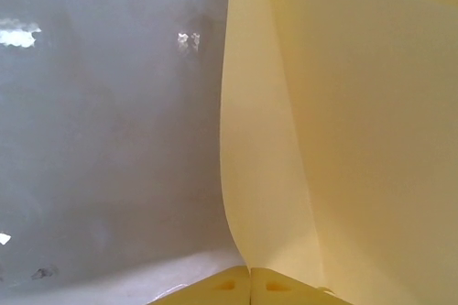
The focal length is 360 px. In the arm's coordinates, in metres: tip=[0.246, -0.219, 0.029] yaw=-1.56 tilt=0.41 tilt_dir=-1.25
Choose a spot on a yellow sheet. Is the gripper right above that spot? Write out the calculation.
Yellow sheet: at (384, 132)
Where the gripper would land: (232, 253)
Offset right in the image: about 0.030 m
Offset up in the image: about 0.040 m
Image right, in the arm's axes = (cos(yaw), sin(yaw)) = (cos(-1.56), sin(-1.56)) = (0.011, -1.000)
Image up, in the arm's axes = (-sin(yaw), cos(yaw)) = (1.000, 0.011)
Move = offset right * image right + offset up * image up = 0.030 * (0.011, -1.000) + 0.040 * (1.000, 0.011) = (0.040, -0.030) m
New position = tip + move = (0.246, -0.219) + (0.040, -0.030) = (0.286, -0.249) m
Length of the move = sqrt(0.040^2 + (-0.030)^2) = 0.050 m
Lined up (within 0.02 m)? 0.050 >= 0.02, so no
